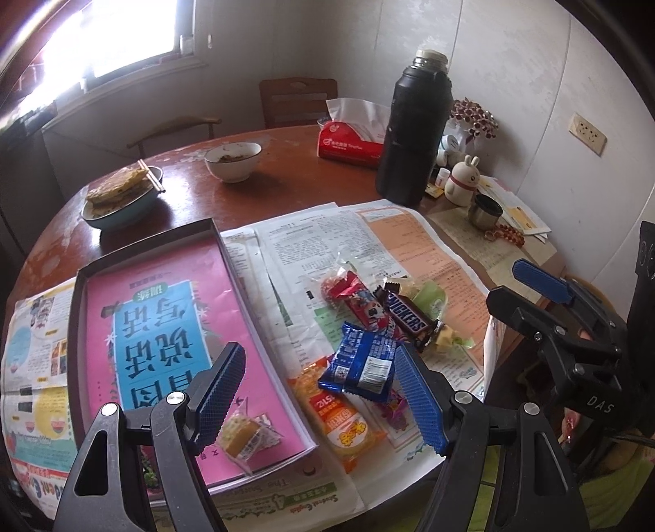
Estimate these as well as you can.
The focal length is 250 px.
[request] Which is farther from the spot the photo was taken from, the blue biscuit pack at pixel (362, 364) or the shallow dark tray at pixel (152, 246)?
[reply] The shallow dark tray is deeper.
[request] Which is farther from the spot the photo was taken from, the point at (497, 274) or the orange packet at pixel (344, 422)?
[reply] The point at (497, 274) is deeper.
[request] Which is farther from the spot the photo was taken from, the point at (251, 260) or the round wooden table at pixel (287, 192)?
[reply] The round wooden table at pixel (287, 192) is deeper.
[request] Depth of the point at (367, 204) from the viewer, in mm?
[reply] The depth is 437 millimeters.
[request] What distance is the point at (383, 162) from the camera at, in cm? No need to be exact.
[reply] Its depth is about 42 centimeters.
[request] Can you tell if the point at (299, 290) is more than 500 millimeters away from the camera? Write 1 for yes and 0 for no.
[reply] 0
